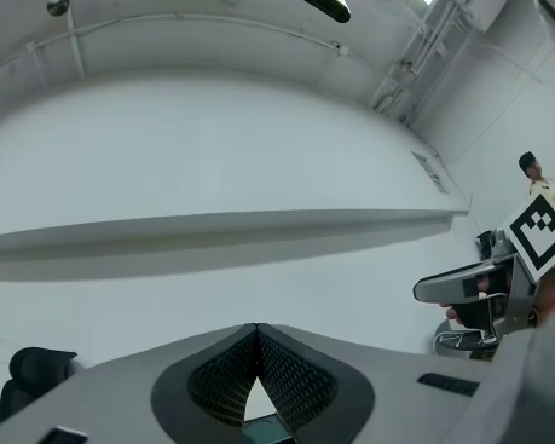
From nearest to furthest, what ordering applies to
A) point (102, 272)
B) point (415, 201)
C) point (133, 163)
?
point (102, 272) < point (133, 163) < point (415, 201)

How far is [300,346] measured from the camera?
7.9cm

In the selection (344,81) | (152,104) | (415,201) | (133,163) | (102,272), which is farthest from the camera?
(344,81)

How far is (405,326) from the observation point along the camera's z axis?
2.679 feet

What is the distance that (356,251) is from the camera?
0.956 meters

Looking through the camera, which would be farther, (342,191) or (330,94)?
(330,94)

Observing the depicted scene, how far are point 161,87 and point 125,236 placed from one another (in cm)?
114.4

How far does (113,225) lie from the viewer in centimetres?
48.7

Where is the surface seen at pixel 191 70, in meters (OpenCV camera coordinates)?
(-0.731, -1.388, 1.283)

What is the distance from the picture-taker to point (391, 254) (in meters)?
1.045

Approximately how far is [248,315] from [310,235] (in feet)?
1.573

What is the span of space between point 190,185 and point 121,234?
0.327 metres

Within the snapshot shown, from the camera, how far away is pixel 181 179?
2.087 ft

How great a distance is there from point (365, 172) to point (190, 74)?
1.597m

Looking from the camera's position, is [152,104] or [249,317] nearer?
[249,317]

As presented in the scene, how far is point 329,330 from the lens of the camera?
0.682 metres

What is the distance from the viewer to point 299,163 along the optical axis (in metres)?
0.910

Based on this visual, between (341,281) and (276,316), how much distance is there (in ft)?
1.194

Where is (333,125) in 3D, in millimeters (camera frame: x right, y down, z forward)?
(448, -763, 1350)

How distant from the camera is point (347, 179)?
38.66 inches

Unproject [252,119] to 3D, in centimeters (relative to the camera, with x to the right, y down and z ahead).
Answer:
(-14.2, -62.5, 102.4)

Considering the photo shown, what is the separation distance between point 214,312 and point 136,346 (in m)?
0.306

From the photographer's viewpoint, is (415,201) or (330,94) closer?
(415,201)
